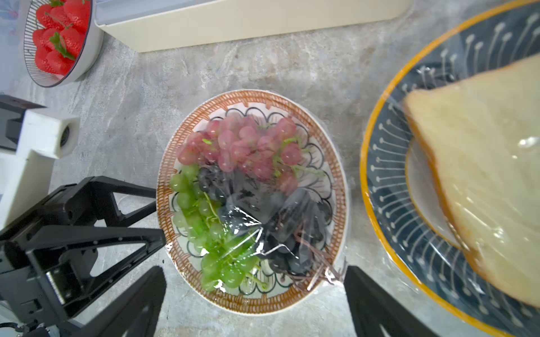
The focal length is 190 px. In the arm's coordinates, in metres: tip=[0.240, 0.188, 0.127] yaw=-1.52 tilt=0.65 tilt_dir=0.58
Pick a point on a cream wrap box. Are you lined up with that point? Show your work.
Cream wrap box: at (248, 20)
Where the gripper would land if lowered vertically: (288, 241)
Error right in the image ≈ -0.045 m
Error up in the image ≈ 0.208 m
Image right, in the arm's axes = (cos(yaw), sin(yaw)) = (cos(-1.52), sin(-1.52)) = (0.051, -0.999)
Image up, in the arm's axes = (-sin(yaw), cos(yaw)) = (0.999, 0.051)
Move = error right · image right + error up · image up = -0.045 · (0.051, -0.999) + 0.208 · (0.999, 0.051) = (0.205, 0.056) m
New position = tip + move = (0.240, 0.188) + (0.205, 0.056) = (0.445, 0.244) m
Distance to move = √(0.205² + 0.056²) = 0.213 m
Lined up (within 0.02 m)? 0.213 ≥ 0.02, so no
